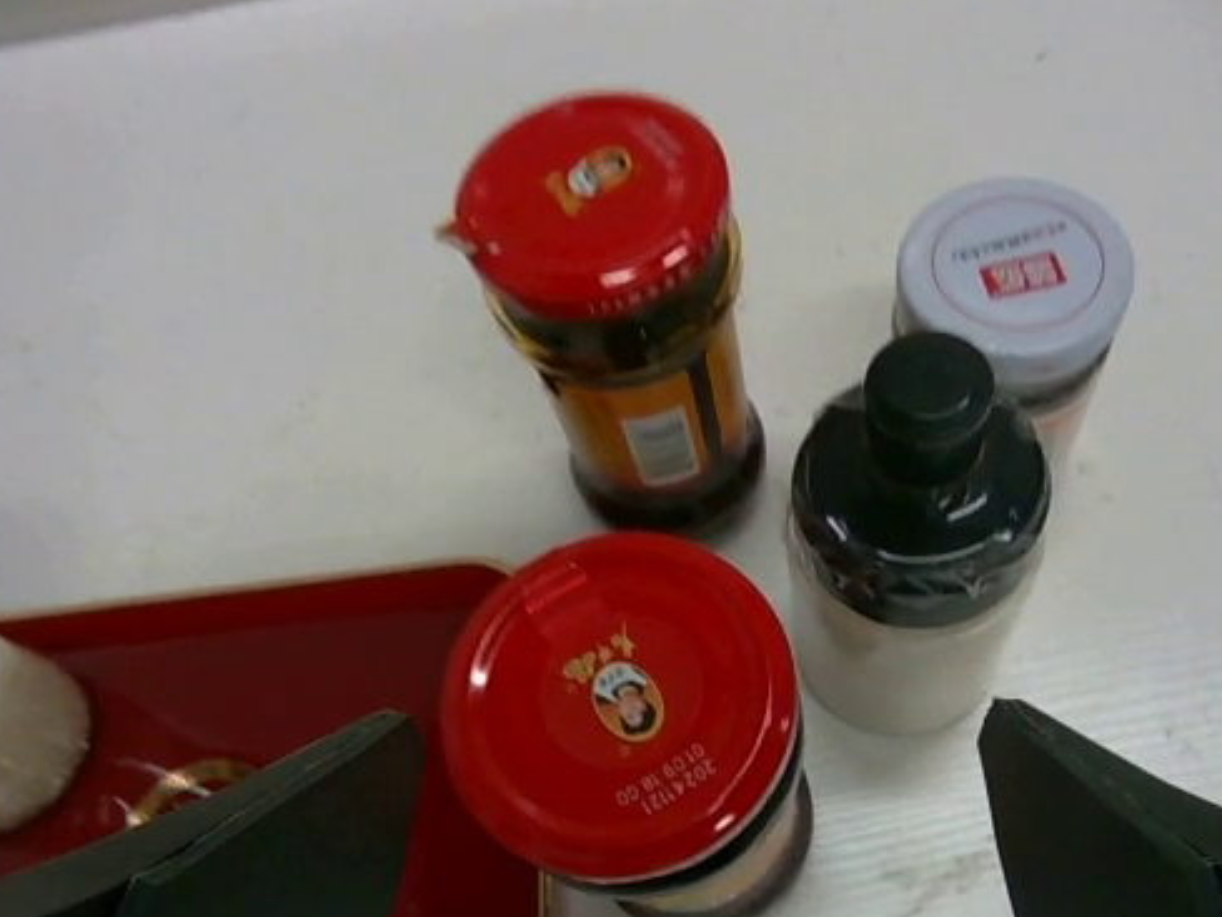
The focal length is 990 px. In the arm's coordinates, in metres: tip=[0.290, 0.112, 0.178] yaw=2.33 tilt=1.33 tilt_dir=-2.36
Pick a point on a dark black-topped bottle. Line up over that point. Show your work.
Dark black-topped bottle: pixel (917, 517)
Spot straight below the gripper: (721, 778)
Error right in the picture ≈ 0.040 m
Error up in the picture ≈ 0.060 m
Picture right, in the arm's axes = (cos(yaw), sin(yaw)) = (cos(2.33), sin(2.33)) = (-0.688, 0.725)
Picture up, in the arm's axes = (-sin(yaw), cos(yaw)) = (-0.725, -0.688)
Move = error right × picture right + error up × picture up = 0.040 × (-0.688, 0.725) + 0.060 × (-0.725, -0.688) = (-0.071, -0.012) m
Goal = tip + move = (0.290, 0.112) + (-0.071, -0.012) = (0.219, 0.100) m
Length of the move = √((-0.071)² + (-0.012)²) = 0.072 m
Lined up before the move (within 0.02 m)? 0.072 ≥ 0.02, so no
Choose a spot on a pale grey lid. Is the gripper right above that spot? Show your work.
Pale grey lid: pixel (1012, 266)
Spot straight below the gripper: (721, 778)
Error right in the picture ≈ 0.073 m
Error up in the picture ≈ 0.143 m
Picture right, in the arm's axes = (cos(yaw), sin(yaw)) = (cos(2.33), sin(2.33)) = (-0.688, 0.725)
Picture up, in the arm's axes = (-sin(yaw), cos(yaw)) = (-0.725, -0.688)
Move = error right × picture right + error up × picture up = 0.073 × (-0.688, 0.725) + 0.143 × (-0.725, -0.688) = (-0.154, -0.045) m
Goal = tip + move = (0.290, 0.112) + (-0.154, -0.045) = (0.136, 0.067) m
Length of the move = √((-0.154)² + (-0.045)²) = 0.160 m
Lined up (within 0.02 m)? 0.160 ≥ 0.02, so no
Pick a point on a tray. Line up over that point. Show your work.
Tray: pixel (211, 687)
Spot straight below the gripper: (721, 778)
Error right in the picture ≈ -0.192 m
Error up in the picture ≈ 0.076 m
Picture right, in the arm's axes = (cos(yaw), sin(yaw)) = (cos(2.33), sin(2.33)) = (-0.688, 0.725)
Picture up, in the arm's axes = (-sin(yaw), cos(yaw)) = (-0.725, -0.688)
Move = error right × picture right + error up × picture up = -0.192 × (-0.688, 0.725) + 0.076 × (-0.725, -0.688) = (0.077, -0.191) m
Goal = tip + move = (0.290, 0.112) + (0.077, -0.191) = (0.367, -0.079) m
Length of the move = √(0.077² + (-0.191)²) = 0.206 m
Lined up before the move (within 0.02 m)? 0.206 ≥ 0.02, so no
